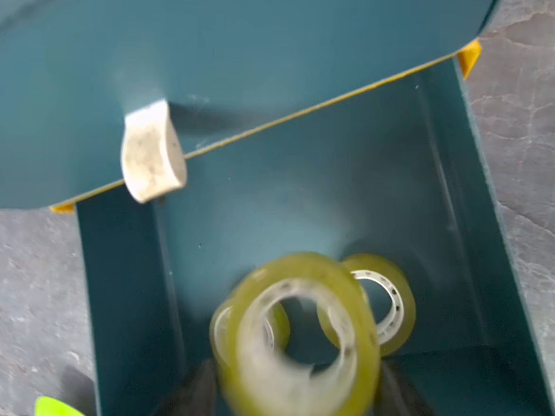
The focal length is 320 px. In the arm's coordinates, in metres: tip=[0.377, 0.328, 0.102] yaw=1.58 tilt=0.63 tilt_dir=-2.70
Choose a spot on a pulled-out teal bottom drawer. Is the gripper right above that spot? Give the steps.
Pulled-out teal bottom drawer: at (365, 176)
Where the gripper would land: (339, 315)
Offset right in the image ≈ 0.017 m
Offset up in the image ≈ 0.072 m
Image right, in the arm's axes = (cos(yaw), sin(yaw)) = (cos(1.58), sin(1.58)) = (-0.009, 1.000)
Image up, in the arm's axes = (-sin(yaw), cos(yaw)) = (-1.000, -0.009)
Move = offset right * image right + offset up * image up = 0.017 * (-0.009, 1.000) + 0.072 * (-1.000, -0.009) = (-0.072, 0.016) m
Target = tip + move = (0.377, 0.328) + (-0.072, 0.016) = (0.305, 0.344) m
Distance to move = sqrt((-0.072)^2 + 0.016^2) = 0.074 m
Lined up (within 0.02 m)? 0.074 >= 0.02, so no
